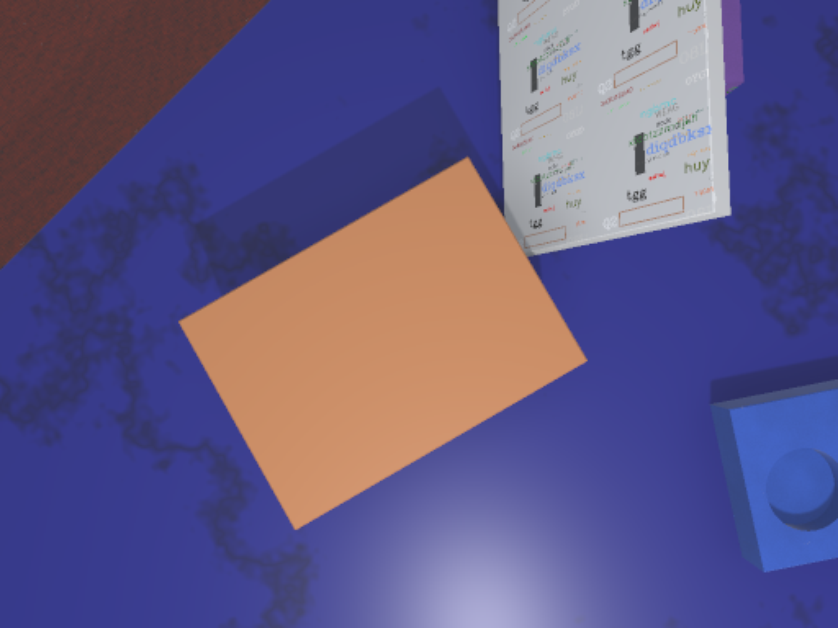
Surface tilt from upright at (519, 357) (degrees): 90
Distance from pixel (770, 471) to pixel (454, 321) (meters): 0.21
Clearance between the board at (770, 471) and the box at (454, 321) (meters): 0.10
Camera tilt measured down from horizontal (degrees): 88
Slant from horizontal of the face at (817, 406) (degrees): 0
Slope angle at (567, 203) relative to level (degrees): 60
